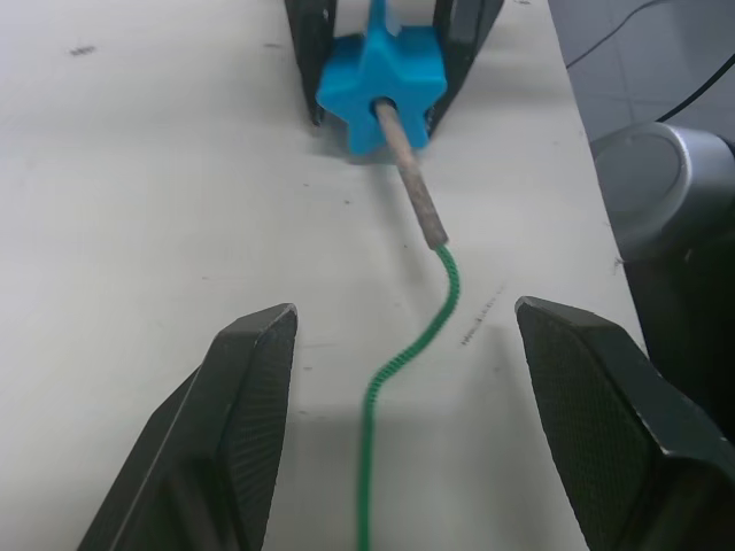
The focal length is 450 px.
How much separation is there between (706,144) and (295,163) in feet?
0.933

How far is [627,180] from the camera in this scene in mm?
312

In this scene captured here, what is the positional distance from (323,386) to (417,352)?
25 millimetres

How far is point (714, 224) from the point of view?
287 millimetres

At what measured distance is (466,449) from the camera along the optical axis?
0.343 feet

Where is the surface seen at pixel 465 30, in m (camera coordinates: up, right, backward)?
(0.064, 0.026, -0.117)

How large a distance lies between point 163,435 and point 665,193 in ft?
1.065

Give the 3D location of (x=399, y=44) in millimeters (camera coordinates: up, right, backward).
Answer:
(59, 8, -115)

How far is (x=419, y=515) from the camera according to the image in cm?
9.9

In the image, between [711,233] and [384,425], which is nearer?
[384,425]

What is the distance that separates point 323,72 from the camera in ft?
0.404

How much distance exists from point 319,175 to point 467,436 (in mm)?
85

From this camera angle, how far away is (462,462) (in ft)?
0.339

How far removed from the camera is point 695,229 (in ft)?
0.953

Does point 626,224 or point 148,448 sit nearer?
point 148,448

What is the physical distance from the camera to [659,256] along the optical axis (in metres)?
0.316

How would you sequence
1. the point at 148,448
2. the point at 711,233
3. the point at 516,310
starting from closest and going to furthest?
the point at 148,448, the point at 516,310, the point at 711,233

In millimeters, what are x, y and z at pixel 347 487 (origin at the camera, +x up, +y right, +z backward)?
(-48, -5, -101)

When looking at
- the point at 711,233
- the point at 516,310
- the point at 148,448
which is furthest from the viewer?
the point at 711,233

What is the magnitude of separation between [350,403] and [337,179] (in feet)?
0.220

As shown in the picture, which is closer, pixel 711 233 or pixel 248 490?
pixel 248 490

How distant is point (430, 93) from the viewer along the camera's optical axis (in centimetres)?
11.5
